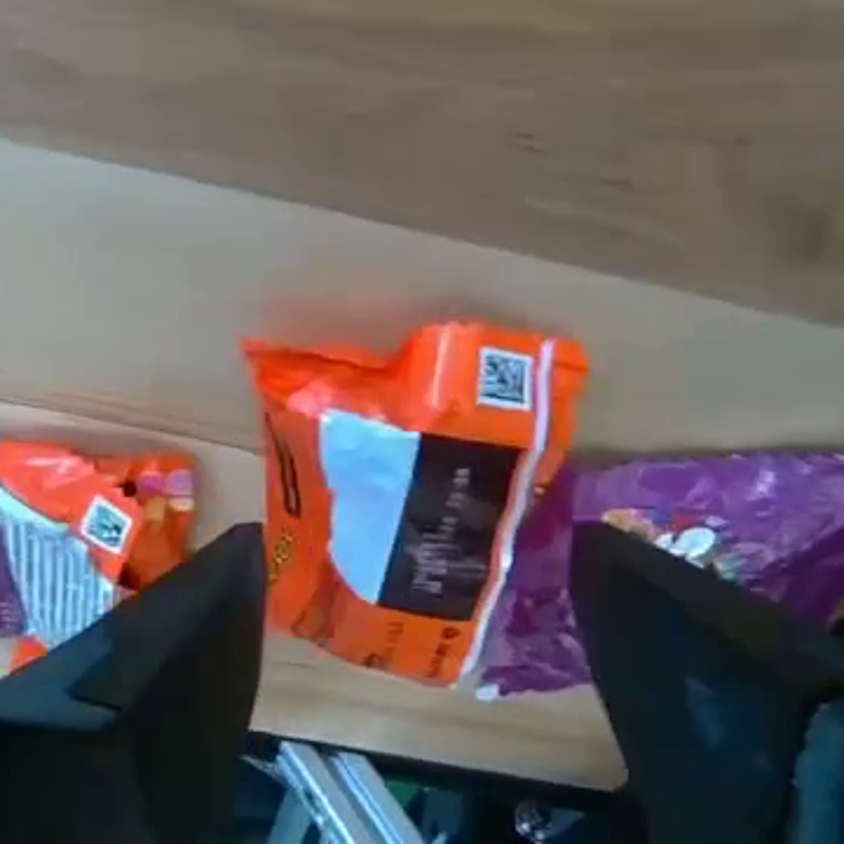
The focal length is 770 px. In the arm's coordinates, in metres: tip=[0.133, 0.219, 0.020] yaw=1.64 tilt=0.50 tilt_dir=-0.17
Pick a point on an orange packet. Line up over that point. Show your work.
Orange packet: pixel (413, 498)
Going straight down, the gripper lands at: (441, 517)
Offset right in the image ≈ -0.005 m
Offset up in the image ≈ 0.002 m
Image right, in the arm's axes = (cos(yaw), sin(yaw)) = (cos(1.64), sin(1.64)) = (-0.069, 0.998)
Image up, in the arm's axes = (-sin(yaw), cos(yaw)) = (-0.998, -0.069)
Move = offset right * image right + offset up * image up = -0.005 * (-0.069, 0.998) + 0.002 * (-0.998, -0.069) = (-0.002, -0.005) m
Goal = tip + move = (0.133, 0.219) + (-0.002, -0.005) = (0.131, 0.214) m
Length of the move = sqrt((-0.002)^2 + (-0.005)^2) = 0.005 m
Lined up to begin with (within 0.02 m)? 0.005 < 0.02, so yes
